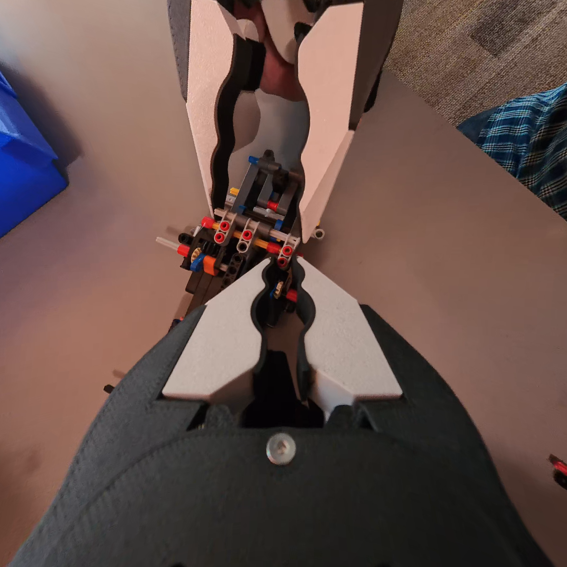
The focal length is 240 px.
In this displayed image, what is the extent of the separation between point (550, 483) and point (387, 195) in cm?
22.4

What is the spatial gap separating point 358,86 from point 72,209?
22.8cm

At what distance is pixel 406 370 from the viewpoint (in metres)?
0.069

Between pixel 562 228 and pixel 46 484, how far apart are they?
1.388 feet

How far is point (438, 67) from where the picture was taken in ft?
3.170

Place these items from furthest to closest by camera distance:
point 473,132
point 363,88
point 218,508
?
1. point 473,132
2. point 363,88
3. point 218,508

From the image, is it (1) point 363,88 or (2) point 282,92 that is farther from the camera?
(2) point 282,92

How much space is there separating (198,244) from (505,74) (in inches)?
57.66

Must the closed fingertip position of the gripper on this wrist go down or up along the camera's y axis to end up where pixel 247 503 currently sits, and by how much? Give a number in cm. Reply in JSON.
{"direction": "down", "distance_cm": 5.4}

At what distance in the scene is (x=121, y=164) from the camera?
196 millimetres

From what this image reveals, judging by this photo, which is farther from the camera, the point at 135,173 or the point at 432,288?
the point at 135,173

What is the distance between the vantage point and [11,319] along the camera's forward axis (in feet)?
0.629

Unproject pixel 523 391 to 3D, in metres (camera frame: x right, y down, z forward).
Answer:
(0.165, 0.074, 0.163)

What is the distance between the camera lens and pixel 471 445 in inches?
2.09

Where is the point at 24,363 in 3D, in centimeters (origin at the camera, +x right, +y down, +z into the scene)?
(-20.4, 6.4, 18.8)

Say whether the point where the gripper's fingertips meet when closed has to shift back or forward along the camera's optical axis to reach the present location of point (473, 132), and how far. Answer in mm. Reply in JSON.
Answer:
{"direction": "forward", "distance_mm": 141}

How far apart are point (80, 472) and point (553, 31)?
69.45 inches

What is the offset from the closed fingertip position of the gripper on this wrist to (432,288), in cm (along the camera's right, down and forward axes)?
(10.8, 1.9, 2.1)

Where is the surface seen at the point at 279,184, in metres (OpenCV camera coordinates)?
(-0.003, -0.069, 0.165)

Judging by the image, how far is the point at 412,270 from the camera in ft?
0.574

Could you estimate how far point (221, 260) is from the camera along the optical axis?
158mm

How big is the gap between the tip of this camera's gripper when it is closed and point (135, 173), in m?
0.148

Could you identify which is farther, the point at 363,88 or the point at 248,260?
the point at 248,260

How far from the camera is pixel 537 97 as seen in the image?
0.285 m

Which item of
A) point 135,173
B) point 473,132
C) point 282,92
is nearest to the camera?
point 282,92

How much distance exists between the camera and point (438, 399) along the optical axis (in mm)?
62

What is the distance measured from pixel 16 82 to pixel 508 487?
0.498 metres
